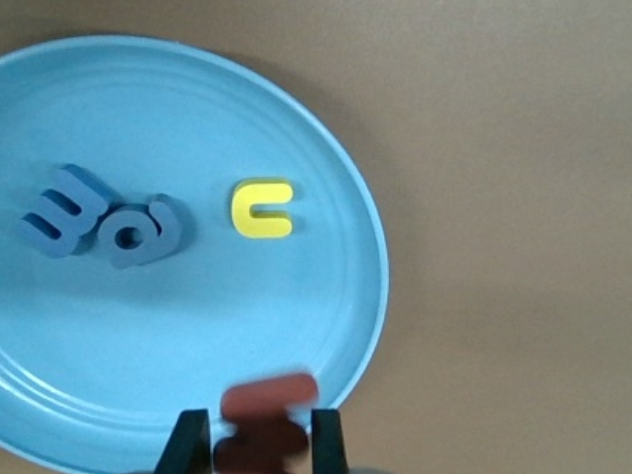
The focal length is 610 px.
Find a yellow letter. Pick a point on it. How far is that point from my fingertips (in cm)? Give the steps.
Where the fingertips would meet: pixel (259, 440), depth ≈ 16.4 cm
Yellow letter: pixel (240, 211), depth ≈ 24.0 cm
Forward = object depth - fingertip depth = 24.0 - 16.4 = 7.6 cm
Right of the fingertips ≈ -1.2 cm
Down from the fingertips ≈ -6.3 cm
Total distance = √(forward² + right² + down²) = √(7.6² + (-1.2)² + (-6.3)²) = 9.9 cm
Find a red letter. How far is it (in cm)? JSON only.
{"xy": [261, 444], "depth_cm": 14.6}
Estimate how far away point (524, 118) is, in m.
0.24
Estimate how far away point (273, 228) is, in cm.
24.5
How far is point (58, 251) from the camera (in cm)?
24.2
